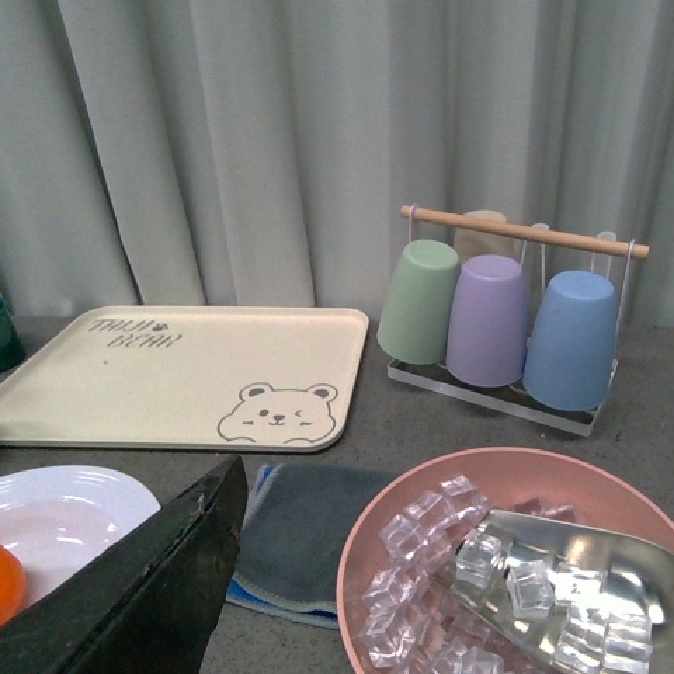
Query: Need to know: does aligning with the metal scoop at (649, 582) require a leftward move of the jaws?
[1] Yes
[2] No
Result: 2
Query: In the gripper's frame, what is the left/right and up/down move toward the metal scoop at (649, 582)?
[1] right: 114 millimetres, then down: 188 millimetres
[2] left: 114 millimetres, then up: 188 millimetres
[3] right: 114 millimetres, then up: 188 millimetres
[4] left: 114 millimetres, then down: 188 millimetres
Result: 1
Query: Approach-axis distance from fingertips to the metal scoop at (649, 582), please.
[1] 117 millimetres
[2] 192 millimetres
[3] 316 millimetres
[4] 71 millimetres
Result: 1
